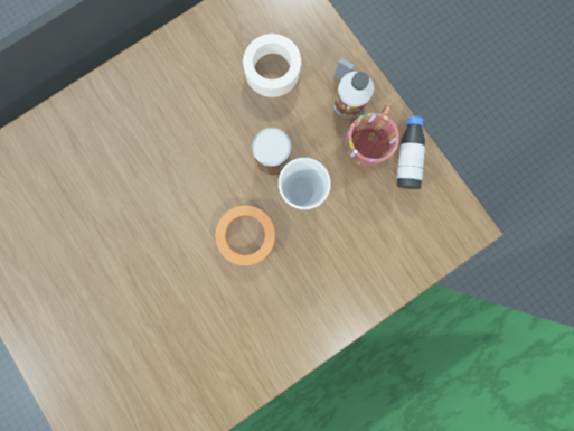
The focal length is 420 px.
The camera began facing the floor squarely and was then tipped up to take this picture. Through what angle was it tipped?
3 degrees.
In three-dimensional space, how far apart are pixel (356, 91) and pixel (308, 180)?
194 millimetres.
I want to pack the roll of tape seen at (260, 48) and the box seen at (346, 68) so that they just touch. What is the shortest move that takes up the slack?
70 millimetres.
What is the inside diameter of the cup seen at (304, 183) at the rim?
80 millimetres.
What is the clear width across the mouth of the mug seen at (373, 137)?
80 millimetres.
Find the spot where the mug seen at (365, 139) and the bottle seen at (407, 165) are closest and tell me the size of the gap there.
23 millimetres.
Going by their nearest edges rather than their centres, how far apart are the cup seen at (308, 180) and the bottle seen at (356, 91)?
134 millimetres.
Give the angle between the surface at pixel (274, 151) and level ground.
0 degrees.
